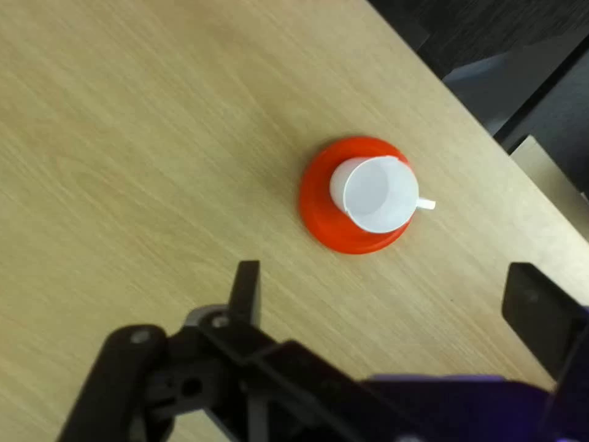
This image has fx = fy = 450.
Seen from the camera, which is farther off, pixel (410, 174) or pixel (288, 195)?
pixel (288, 195)
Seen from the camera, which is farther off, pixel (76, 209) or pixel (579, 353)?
pixel (76, 209)
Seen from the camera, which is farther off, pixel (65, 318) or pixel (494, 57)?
pixel (494, 57)
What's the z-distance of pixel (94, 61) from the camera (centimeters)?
44.9 cm
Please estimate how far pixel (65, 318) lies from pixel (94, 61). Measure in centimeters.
27.5 cm
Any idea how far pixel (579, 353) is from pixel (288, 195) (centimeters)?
41.7 cm
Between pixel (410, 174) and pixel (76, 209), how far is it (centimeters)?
34.3 cm
